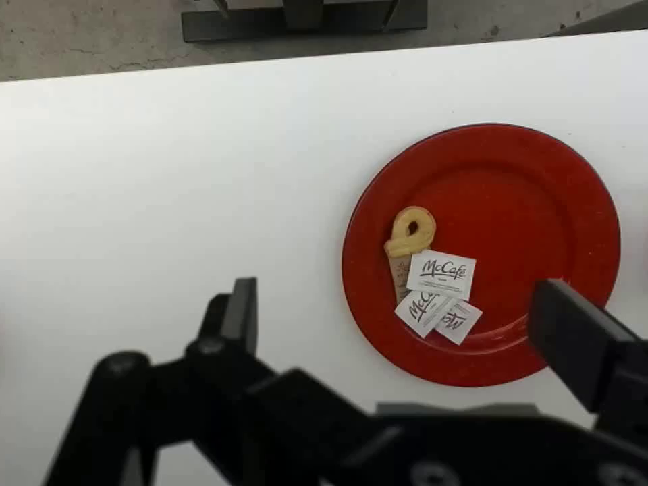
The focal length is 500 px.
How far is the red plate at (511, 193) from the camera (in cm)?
47.1
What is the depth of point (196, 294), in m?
0.511
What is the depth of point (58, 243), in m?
0.503
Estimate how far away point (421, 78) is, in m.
0.457
